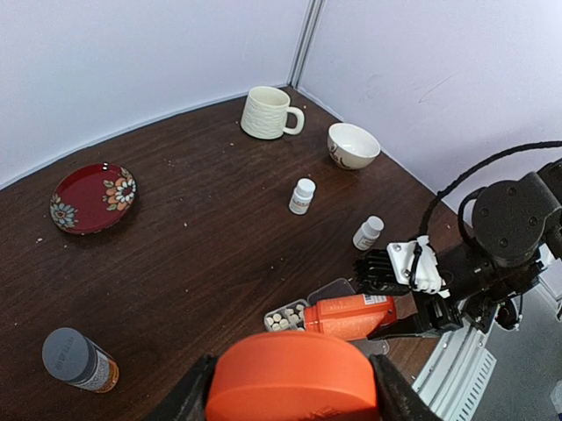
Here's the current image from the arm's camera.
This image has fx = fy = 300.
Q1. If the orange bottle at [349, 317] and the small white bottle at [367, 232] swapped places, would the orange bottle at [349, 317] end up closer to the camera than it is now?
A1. no

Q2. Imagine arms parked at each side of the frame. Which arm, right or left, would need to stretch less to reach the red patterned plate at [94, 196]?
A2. left

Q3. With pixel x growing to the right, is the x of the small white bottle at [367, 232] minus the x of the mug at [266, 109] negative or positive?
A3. positive

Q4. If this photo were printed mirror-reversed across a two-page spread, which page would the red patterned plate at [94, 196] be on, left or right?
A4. right

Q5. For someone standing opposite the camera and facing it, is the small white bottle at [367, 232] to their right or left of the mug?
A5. left

